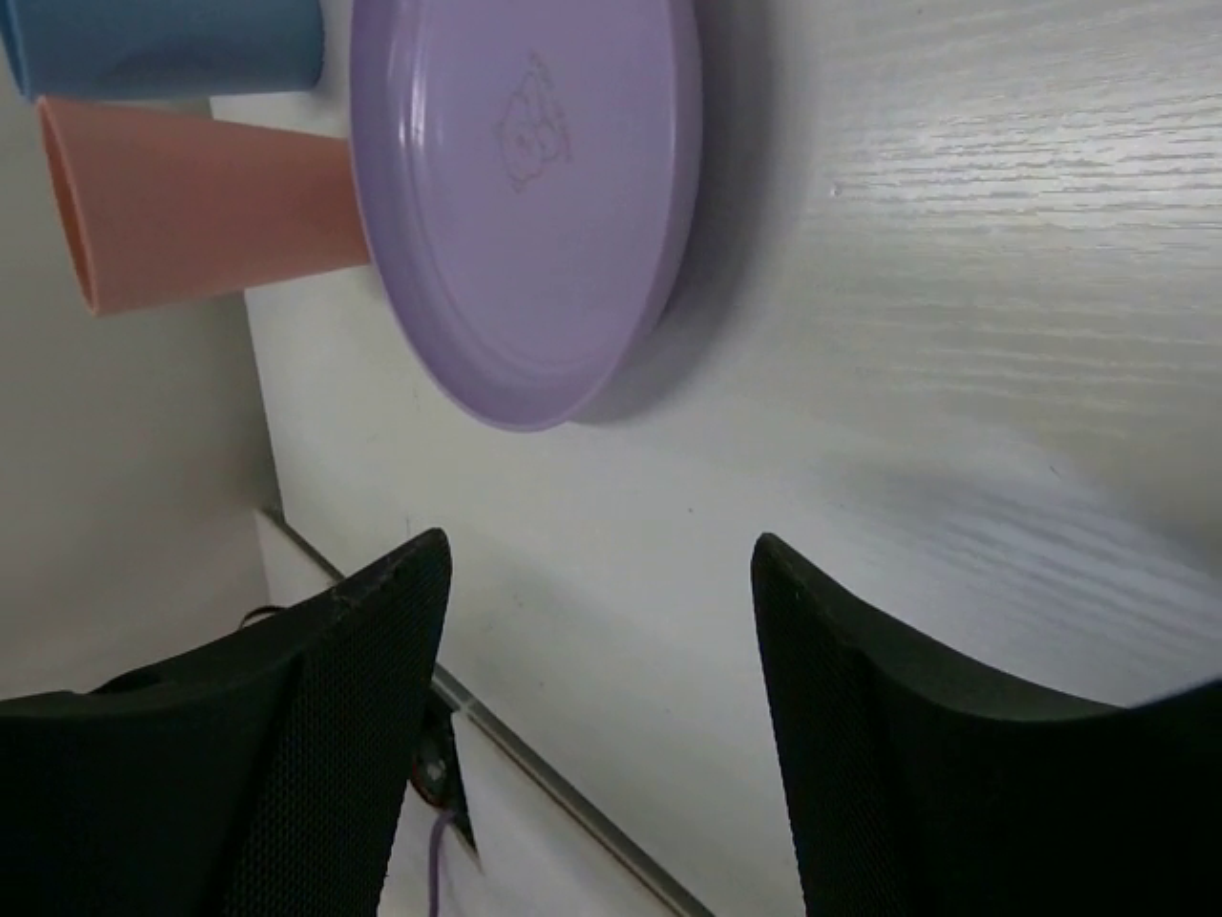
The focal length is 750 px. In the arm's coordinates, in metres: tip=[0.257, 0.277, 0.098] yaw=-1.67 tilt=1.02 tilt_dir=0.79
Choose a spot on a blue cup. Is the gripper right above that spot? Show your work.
Blue cup: pixel (83, 48)
Spot straight below the gripper: (840, 472)
Error right in the image ≈ -0.311 m
Error up in the image ≈ 0.133 m
Image right, in the arm's axes = (cos(yaw), sin(yaw)) = (cos(-1.67), sin(-1.67)) = (-0.099, -0.995)
Image up, in the arm's axes = (-sin(yaw), cos(yaw)) = (0.995, -0.099)
Move = error right × image right + error up × image up = -0.311 × (-0.099, -0.995) + 0.133 × (0.995, -0.099) = (0.163, 0.296) m
Goal = tip + move = (0.257, 0.277) + (0.163, 0.296) = (0.420, 0.573) m
Length of the move = √(0.163² + 0.296²) = 0.338 m
Lined up (within 0.02 m)? 0.338 ≥ 0.02, so no
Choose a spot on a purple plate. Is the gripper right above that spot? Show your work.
Purple plate: pixel (527, 128)
Spot straight below the gripper: (840, 472)
Error right in the image ≈ -0.139 m
Error up in the image ≈ 0.094 m
Image right, in the arm's axes = (cos(yaw), sin(yaw)) = (cos(-1.67), sin(-1.67)) = (-0.099, -0.995)
Image up, in the arm's axes = (-sin(yaw), cos(yaw)) = (0.995, -0.099)
Move = error right × image right + error up × image up = -0.139 × (-0.099, -0.995) + 0.094 × (0.995, -0.099) = (0.107, 0.129) m
Goal = tip + move = (0.257, 0.277) + (0.107, 0.129) = (0.364, 0.406) m
Length of the move = √(0.107² + 0.129²) = 0.168 m
Lined up (within 0.02 m)? 0.168 ≥ 0.02, so no
